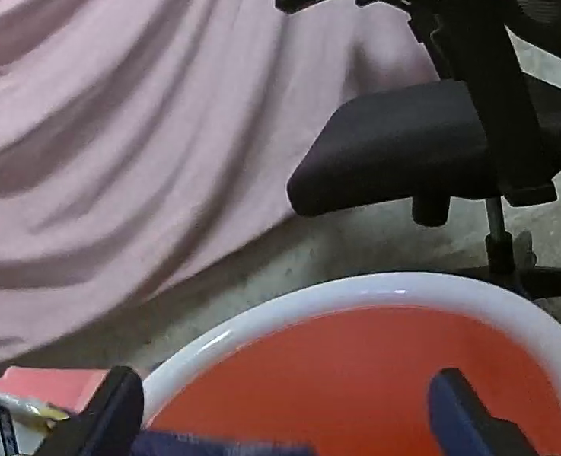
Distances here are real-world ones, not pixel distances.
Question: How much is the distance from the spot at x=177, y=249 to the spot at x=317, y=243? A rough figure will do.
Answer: ~35 centimeters

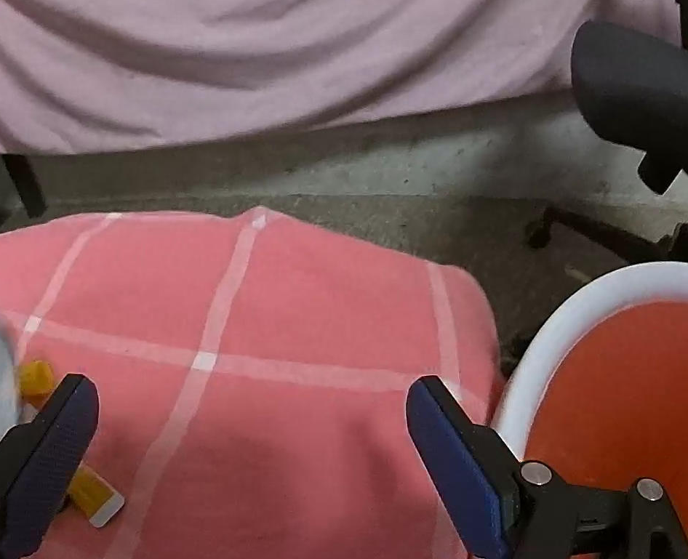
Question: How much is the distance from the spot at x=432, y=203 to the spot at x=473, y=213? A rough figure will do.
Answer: ~11 centimeters

